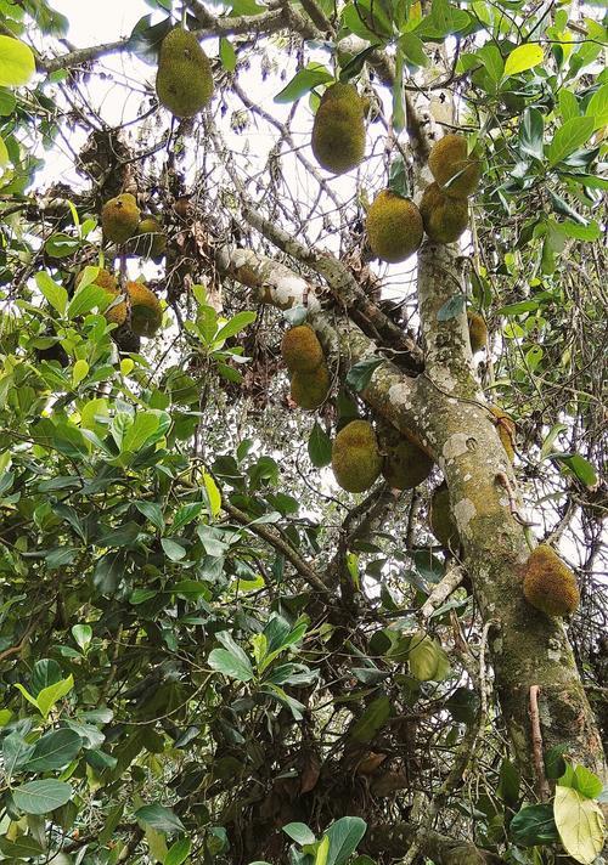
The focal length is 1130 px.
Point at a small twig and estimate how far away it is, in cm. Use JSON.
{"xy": [538, 746], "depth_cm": 308.8}
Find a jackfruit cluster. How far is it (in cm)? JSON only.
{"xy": [449, 188], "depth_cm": 424.6}
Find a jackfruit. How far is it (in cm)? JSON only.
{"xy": [339, 129], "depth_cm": 437.5}
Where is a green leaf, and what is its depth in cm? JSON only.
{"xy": [41, 796], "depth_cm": 291.2}
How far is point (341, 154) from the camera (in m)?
4.46
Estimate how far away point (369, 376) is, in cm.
418.9
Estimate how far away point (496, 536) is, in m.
3.53
